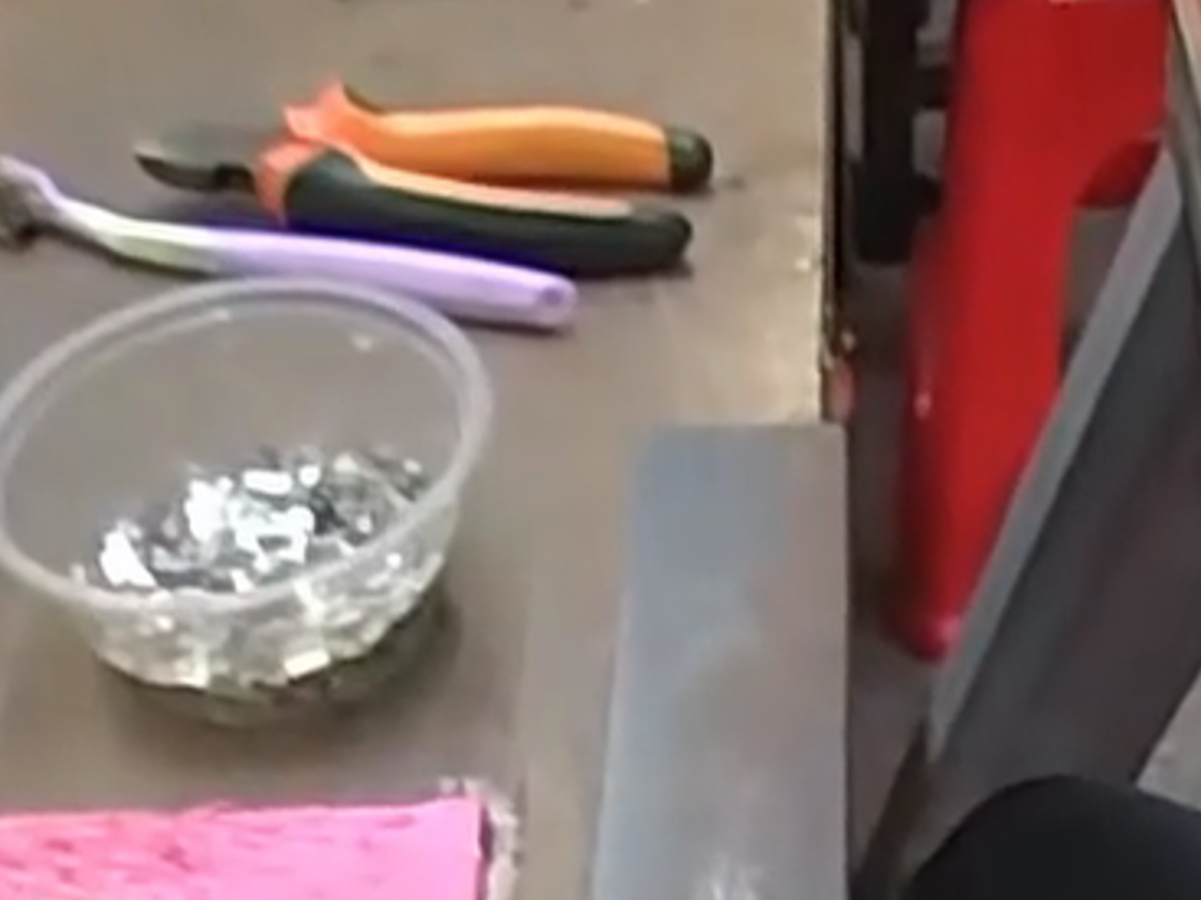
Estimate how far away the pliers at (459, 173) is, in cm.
58.5
